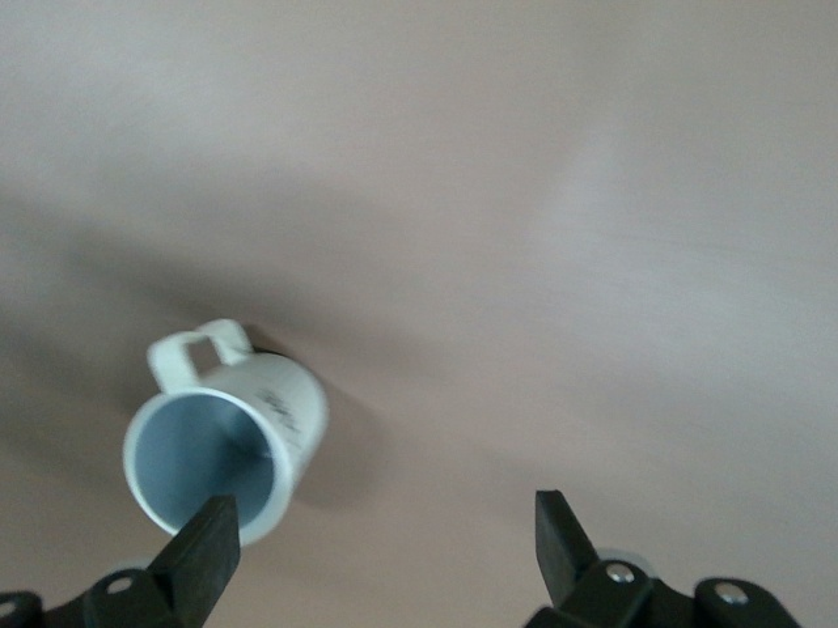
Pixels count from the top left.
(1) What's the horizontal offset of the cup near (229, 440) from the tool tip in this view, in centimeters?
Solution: 11.3 centimeters left
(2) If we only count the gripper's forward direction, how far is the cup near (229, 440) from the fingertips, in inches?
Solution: 6.4 inches
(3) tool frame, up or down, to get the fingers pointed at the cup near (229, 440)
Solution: down
